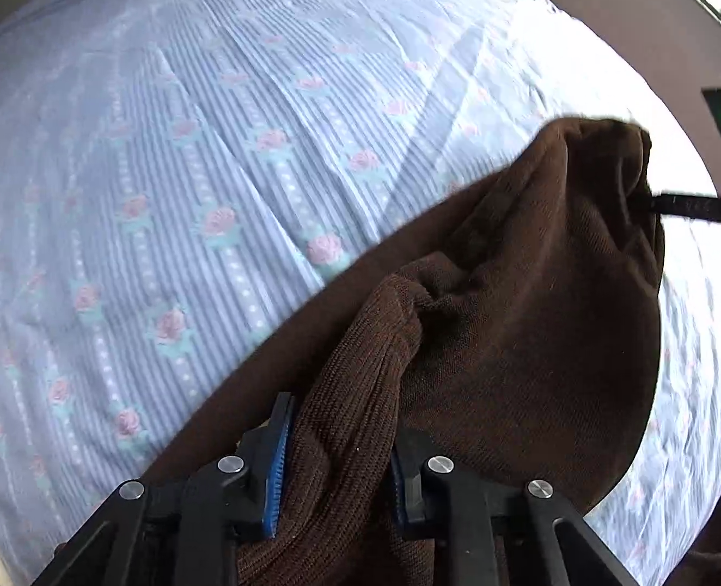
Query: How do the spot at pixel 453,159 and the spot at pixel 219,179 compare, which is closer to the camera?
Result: the spot at pixel 219,179
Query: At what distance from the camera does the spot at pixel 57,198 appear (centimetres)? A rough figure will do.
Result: 19 cm
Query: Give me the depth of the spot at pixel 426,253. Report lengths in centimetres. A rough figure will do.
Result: 17 cm
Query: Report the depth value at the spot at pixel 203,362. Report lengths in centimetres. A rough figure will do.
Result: 17 cm
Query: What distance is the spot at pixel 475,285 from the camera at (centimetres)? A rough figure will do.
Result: 15 cm
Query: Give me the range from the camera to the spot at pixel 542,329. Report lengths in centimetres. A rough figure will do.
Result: 17 cm
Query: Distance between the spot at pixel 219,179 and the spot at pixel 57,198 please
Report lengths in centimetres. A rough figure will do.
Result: 16 cm
